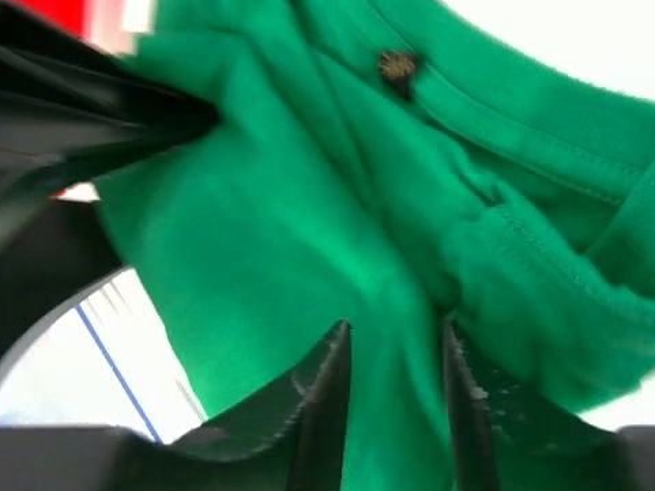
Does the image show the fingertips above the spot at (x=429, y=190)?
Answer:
no
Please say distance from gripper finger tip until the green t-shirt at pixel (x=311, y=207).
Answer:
56 millimetres
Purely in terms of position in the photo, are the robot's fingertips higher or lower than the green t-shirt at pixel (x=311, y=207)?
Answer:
lower
